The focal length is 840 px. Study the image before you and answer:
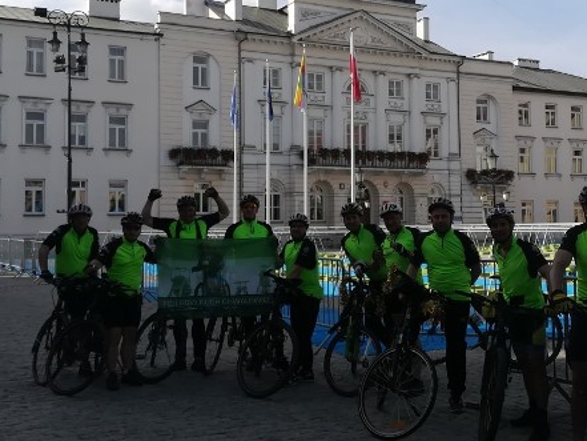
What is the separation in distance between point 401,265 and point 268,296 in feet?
7.11

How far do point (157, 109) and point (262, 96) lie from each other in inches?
265

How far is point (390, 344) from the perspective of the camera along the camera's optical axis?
26.9 feet

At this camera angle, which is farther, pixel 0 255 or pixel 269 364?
pixel 0 255

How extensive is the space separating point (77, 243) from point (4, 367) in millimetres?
2409

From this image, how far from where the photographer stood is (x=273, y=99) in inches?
2046

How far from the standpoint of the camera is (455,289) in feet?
25.9

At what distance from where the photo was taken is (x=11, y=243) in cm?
2989

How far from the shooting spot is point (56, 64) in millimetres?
31764

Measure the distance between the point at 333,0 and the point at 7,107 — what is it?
2195 centimetres

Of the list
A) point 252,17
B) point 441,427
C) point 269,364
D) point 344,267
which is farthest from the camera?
point 252,17

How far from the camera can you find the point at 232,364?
10944 millimetres

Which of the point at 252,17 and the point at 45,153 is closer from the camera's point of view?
the point at 45,153

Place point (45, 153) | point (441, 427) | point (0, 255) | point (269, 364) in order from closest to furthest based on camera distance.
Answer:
1. point (441, 427)
2. point (269, 364)
3. point (0, 255)
4. point (45, 153)

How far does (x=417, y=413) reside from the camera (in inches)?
279

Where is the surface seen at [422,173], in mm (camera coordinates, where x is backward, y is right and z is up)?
(-56021, 8689, 3147)

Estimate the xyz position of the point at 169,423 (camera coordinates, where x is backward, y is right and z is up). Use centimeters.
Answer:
(-788, -112, -183)

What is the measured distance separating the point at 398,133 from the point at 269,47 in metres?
10.9

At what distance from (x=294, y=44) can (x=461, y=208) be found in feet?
54.3

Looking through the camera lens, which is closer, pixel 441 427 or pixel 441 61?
pixel 441 427

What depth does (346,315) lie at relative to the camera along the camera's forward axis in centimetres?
868

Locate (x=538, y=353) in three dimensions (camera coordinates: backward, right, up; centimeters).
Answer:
(-708, 207, -112)

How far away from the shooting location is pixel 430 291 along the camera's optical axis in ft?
25.5
